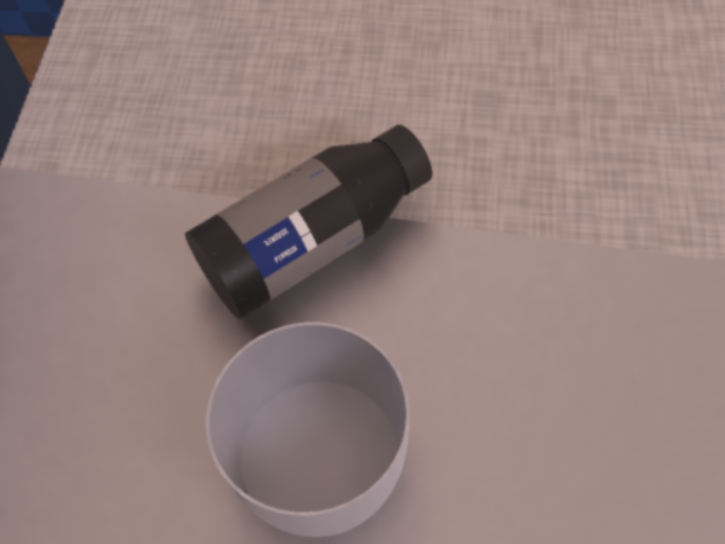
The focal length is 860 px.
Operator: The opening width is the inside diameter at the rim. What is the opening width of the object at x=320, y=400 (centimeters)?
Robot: 7.0 centimeters
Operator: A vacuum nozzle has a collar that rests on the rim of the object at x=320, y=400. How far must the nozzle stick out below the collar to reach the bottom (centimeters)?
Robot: 4.6 centimeters
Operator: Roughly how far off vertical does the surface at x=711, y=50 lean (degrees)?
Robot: 90 deg
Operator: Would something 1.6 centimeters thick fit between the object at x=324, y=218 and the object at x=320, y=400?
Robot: yes
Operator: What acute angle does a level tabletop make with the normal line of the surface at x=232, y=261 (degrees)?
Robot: 61 deg
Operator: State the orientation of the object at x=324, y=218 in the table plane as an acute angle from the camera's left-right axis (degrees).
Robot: 36 deg
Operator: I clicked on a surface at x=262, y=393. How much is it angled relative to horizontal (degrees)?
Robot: 80 deg
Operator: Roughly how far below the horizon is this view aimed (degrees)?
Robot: 60 deg
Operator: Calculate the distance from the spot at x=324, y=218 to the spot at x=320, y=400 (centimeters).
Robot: 7.6 centimeters
